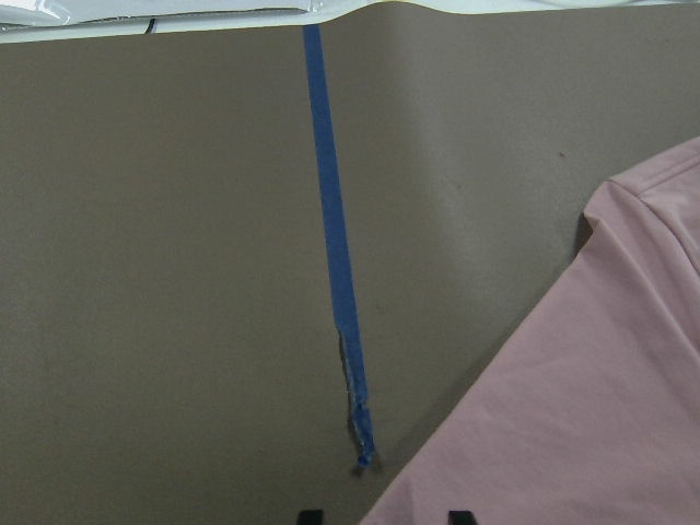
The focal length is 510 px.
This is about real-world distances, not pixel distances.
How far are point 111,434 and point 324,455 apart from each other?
0.082 m

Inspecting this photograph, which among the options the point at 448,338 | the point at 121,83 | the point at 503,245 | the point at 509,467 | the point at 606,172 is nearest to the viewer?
the point at 509,467

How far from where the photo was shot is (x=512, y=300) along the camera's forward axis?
0.224 meters

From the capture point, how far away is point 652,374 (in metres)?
0.208

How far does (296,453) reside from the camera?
191 millimetres

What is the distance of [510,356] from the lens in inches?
8.28

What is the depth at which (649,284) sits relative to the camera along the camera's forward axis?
22.6cm

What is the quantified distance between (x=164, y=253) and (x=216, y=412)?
7.9 centimetres

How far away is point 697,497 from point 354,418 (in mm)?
129

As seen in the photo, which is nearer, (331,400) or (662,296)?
(331,400)

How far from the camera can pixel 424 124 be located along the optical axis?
10.76 inches

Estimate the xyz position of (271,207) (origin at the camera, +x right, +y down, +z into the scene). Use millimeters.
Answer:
(-38, -28, 246)

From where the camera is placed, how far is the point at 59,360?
8.19 inches

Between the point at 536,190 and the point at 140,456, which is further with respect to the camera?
the point at 536,190

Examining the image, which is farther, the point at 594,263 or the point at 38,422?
the point at 594,263

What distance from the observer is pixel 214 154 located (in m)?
0.262

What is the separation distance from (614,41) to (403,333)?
23.6 cm

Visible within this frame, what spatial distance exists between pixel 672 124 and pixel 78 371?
319 millimetres

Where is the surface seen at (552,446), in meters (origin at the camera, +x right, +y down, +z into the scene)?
(0.077, 0.069, 0.193)

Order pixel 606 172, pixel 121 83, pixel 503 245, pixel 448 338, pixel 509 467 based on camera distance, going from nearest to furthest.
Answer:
pixel 509 467 < pixel 448 338 < pixel 503 245 < pixel 606 172 < pixel 121 83

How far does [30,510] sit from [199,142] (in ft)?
0.583

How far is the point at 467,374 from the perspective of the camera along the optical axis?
0.680 ft

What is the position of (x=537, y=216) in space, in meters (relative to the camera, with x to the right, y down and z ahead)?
(0.090, -0.024, 0.246)
